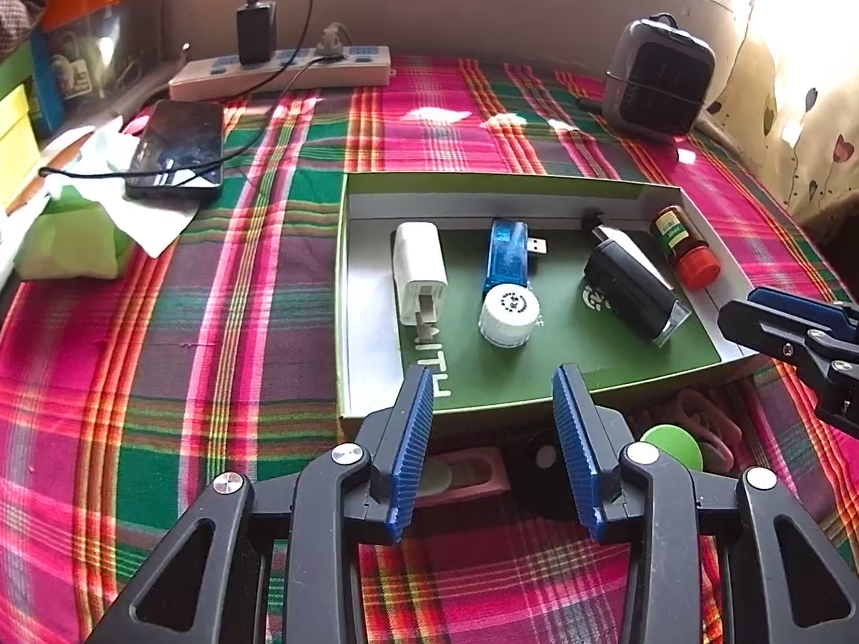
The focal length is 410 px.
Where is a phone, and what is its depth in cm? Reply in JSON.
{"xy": [185, 133], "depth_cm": 24.8}
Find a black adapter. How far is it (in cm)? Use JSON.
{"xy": [258, 32], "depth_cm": 32.3}
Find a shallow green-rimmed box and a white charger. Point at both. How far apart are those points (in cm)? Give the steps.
Shallow green-rimmed box: at (485, 386), depth: about 18.2 cm
White charger: at (419, 270), depth: about 17.8 cm
Offset in the image plane: about 6.1 cm
Depth offset = 18.2 - 17.8 = 0.4 cm
Straight-line distance = sqrt(offset in the image plane^2 + depth offset^2) = sqrt(6.1^2 + 0.4^2) = 6.1 cm
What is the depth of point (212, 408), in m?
0.145
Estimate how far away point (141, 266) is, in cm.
18.2
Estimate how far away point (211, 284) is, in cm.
18.9
